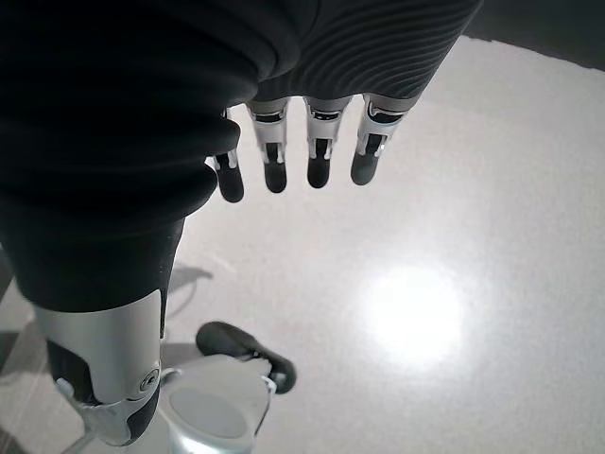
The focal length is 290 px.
<question>How far back from the lens is the spot at pixel [495, 95]? Give it in centimetres. Number only.</question>
<answer>56.2</answer>
<question>Check: the spot at pixel [564, 73] nearer than 100cm to camera?</question>
<answer>yes</answer>
<question>How far away does the spot at pixel [535, 48] sit from the point where this was shot? Give it in centimetres. Number only.</question>
<answer>56.7</answer>
<question>What's the range from the camera to the spot at pixel [214, 343]? Give it in centimetres. Number only.</question>
<answer>51.4</answer>
<question>What distance is the spot at pixel [436, 180] from the camera at? Give it in centimetres. Number only.</question>
<answer>55.2</answer>
<question>How far is the spot at pixel [98, 287] to the spot at pixel [564, 73]? Give it in centimetres. Number only.</question>
<answer>80.4</answer>
